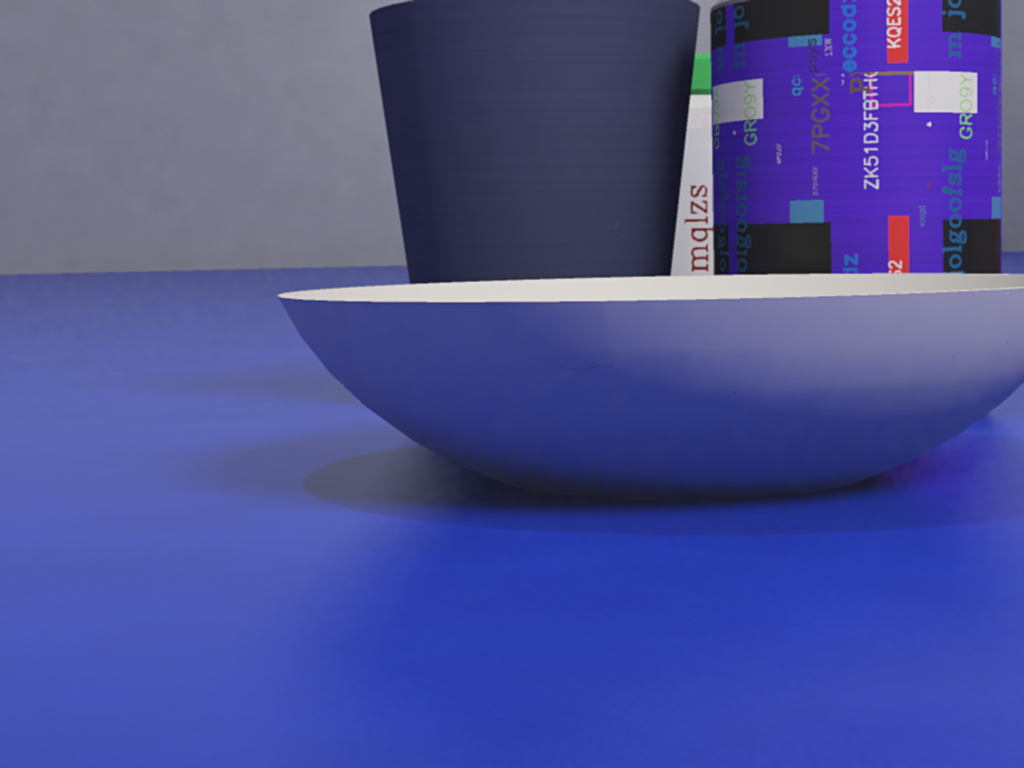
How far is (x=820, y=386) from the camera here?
0.30 m

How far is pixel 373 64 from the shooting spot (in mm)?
3429

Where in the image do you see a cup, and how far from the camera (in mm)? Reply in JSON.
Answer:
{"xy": [536, 134], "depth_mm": 473}

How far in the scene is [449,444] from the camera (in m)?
0.33

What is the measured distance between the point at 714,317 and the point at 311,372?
1.325ft

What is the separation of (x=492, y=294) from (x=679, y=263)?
0.26 m

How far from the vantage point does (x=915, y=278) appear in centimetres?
41.4

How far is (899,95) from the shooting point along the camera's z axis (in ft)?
1.45

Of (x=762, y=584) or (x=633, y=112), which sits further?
(x=633, y=112)

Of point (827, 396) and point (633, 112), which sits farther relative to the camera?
point (633, 112)

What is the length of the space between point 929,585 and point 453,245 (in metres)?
0.26

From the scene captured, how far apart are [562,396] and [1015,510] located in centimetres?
8.0

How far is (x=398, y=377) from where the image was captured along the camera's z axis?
1.051 ft

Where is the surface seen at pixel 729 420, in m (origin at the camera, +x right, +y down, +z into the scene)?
(0.036, 0.006, 0.303)

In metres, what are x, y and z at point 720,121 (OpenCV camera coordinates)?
(0.053, -0.067, 0.471)

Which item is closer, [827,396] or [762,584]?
[762,584]

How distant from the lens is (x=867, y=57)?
0.44 metres

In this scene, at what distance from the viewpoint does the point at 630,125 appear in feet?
1.58
